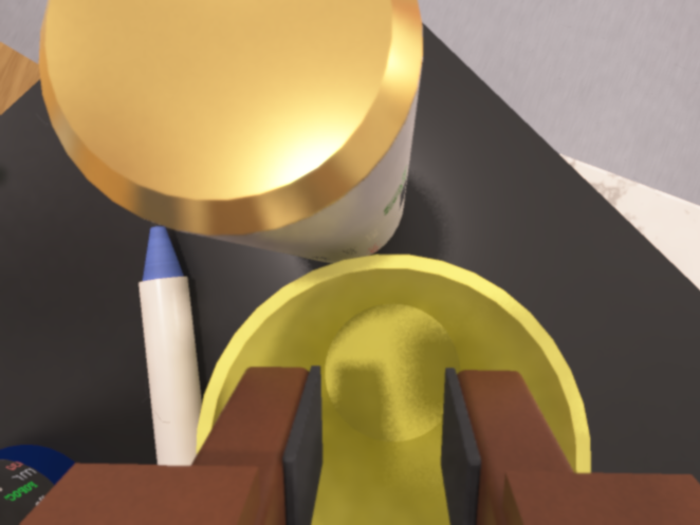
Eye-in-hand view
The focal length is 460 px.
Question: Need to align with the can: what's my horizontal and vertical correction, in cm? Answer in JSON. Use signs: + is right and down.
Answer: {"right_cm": -1.8, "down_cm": -6.5}

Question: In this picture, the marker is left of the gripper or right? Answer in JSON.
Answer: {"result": "left"}

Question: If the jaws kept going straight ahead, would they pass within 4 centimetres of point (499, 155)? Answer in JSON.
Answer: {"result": false}

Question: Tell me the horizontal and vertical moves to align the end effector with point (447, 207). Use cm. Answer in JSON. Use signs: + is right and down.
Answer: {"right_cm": 2.6, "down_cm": -2.7}

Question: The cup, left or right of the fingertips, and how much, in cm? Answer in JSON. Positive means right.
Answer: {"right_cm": 0.5}

